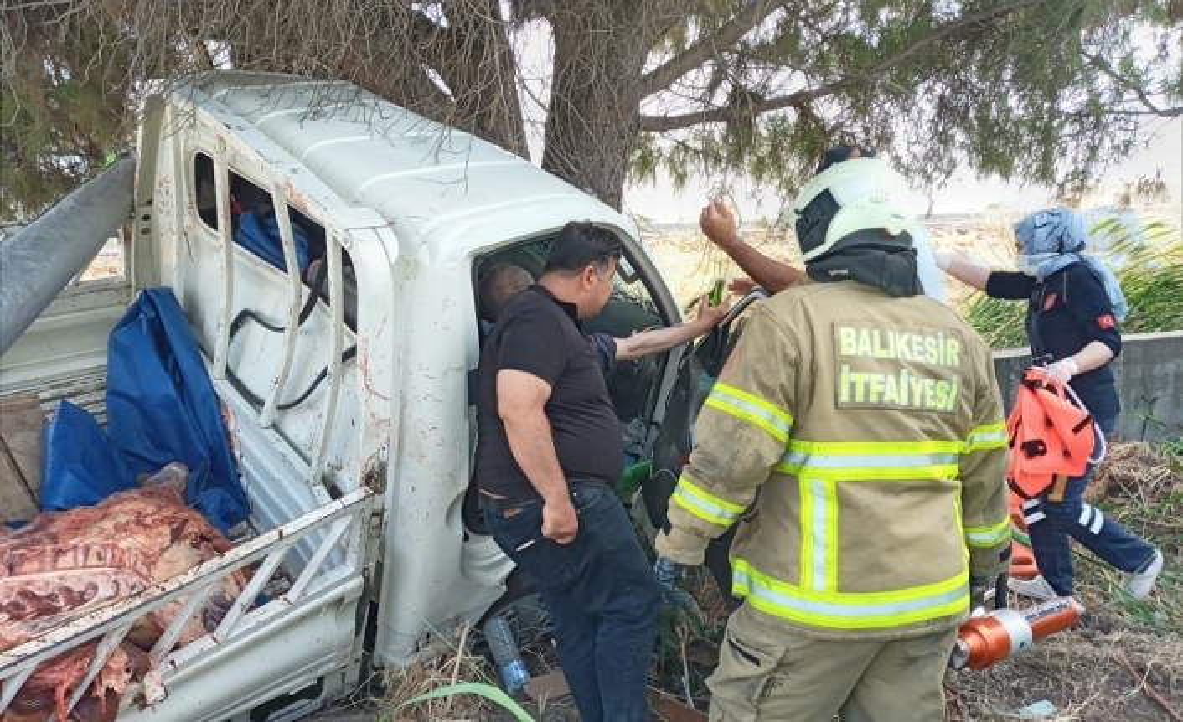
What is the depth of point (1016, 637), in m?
2.641
